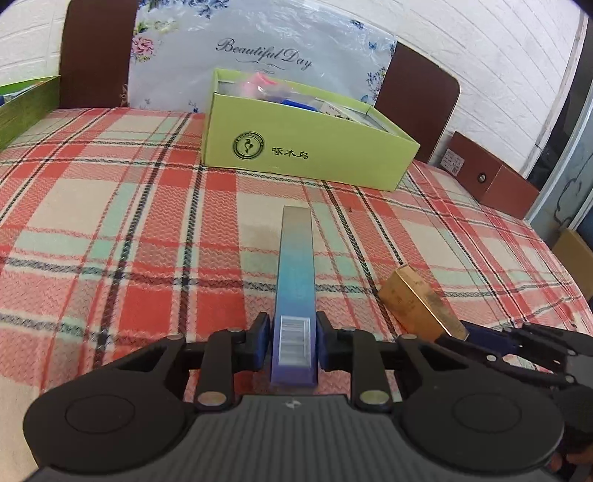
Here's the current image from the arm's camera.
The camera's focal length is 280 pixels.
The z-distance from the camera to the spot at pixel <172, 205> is 22.9cm.
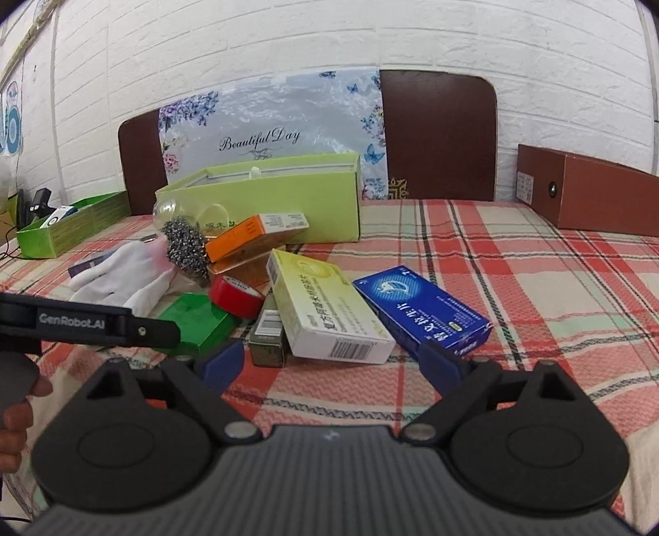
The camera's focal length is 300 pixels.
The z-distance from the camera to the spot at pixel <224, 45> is 47.7cm.
